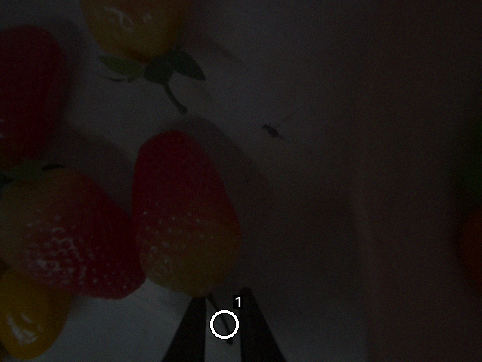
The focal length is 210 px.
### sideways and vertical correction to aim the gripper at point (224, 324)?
Move 0 mm right and 17 mm down to align with point (224, 324).

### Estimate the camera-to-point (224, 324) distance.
Somewhere near 104 mm.

